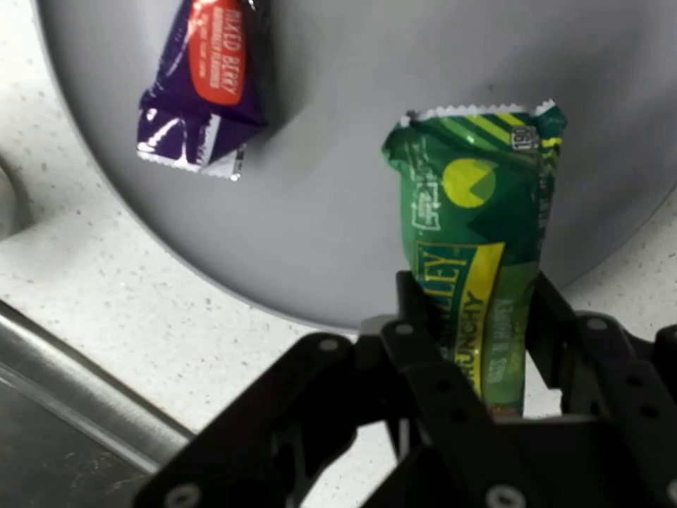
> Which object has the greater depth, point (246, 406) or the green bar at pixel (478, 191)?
The green bar at pixel (478, 191) lies farther out.
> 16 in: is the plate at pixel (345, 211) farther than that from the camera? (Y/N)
N
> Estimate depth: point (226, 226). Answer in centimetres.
Roughly 23.8 cm.
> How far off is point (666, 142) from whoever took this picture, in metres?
Close to 0.207 m.
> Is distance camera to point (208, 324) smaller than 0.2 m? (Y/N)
N
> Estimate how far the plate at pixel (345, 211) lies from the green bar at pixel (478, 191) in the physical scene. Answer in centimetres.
Roughly 11.1 cm.
